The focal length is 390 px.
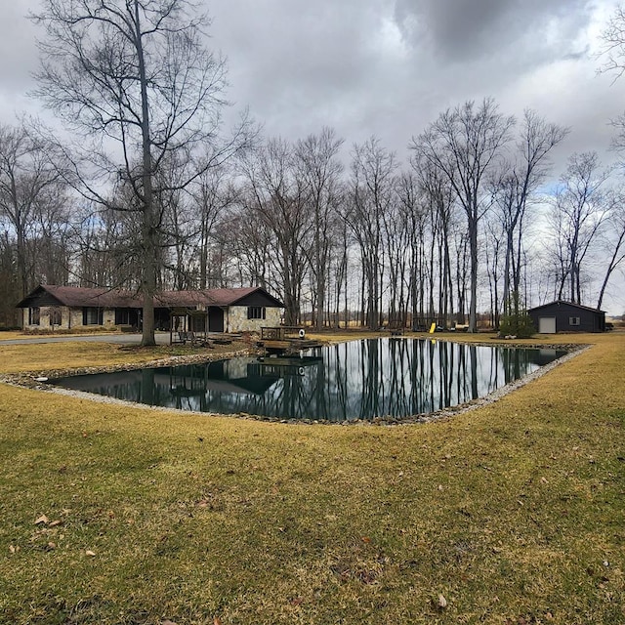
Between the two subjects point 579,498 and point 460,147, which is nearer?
point 579,498

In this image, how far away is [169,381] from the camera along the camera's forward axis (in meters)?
11.7

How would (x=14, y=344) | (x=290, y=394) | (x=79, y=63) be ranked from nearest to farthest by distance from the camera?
(x=290, y=394) < (x=79, y=63) < (x=14, y=344)

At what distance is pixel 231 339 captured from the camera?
24.1 metres

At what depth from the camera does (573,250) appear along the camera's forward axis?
36.2 m

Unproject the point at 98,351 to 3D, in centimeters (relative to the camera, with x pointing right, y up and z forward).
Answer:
(-894, -161, 1639)

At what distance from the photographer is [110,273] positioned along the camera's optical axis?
17.4 m

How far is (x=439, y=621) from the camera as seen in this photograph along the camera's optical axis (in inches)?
80.5

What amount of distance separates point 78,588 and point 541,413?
19.7 ft

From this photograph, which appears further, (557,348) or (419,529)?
(557,348)

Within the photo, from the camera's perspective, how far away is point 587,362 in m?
11.6

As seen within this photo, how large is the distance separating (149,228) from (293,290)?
18.8m

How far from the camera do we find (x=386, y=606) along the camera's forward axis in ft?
7.03

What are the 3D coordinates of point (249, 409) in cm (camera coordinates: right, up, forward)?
(-136, -210, 852)

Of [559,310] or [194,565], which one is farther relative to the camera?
[559,310]

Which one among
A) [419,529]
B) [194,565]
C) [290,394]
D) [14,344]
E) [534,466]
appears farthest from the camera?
[14,344]

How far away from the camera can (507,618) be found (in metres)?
2.06

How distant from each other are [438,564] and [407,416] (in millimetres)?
5150

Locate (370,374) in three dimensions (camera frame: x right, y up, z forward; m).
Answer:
(2.07, -2.21, 14.02)

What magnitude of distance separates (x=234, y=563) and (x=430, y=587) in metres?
1.19

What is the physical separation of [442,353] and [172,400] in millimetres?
14401

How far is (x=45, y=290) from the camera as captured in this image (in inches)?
1115

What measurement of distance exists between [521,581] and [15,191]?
3752cm
